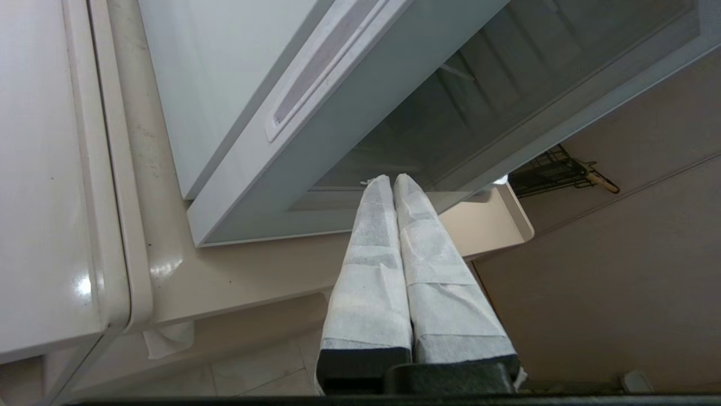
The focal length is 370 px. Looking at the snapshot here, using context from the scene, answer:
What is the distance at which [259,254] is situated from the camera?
407 millimetres

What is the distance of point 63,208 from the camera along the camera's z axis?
30.6 centimetres

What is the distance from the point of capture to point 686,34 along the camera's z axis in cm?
33.4

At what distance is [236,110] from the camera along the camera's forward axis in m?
0.277

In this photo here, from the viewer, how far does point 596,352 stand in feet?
5.999

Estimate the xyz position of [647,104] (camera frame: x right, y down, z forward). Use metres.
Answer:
(1.251, -0.451, 1.592)

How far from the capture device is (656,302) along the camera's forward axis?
1.634m

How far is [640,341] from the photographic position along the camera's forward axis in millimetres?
1693

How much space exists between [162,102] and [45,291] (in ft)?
0.707

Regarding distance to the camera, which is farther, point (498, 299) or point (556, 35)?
point (498, 299)

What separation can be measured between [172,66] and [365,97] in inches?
9.84

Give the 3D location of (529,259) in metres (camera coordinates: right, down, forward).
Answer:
(0.937, 0.291, 2.046)

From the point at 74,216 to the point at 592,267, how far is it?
6.798 ft

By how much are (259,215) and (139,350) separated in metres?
0.580

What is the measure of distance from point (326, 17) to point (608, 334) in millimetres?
2134

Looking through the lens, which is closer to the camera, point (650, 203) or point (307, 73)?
point (307, 73)

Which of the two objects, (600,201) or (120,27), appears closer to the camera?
(120,27)

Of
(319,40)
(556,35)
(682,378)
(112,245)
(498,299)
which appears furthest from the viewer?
(498,299)

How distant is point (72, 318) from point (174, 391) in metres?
0.949

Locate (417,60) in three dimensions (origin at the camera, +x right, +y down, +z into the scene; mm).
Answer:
(32, -85, 213)

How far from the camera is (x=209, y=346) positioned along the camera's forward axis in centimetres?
79.6

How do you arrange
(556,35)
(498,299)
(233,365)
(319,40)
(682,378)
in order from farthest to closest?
(498,299) → (682,378) → (233,365) → (556,35) → (319,40)

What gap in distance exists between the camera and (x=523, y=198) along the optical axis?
2033 mm
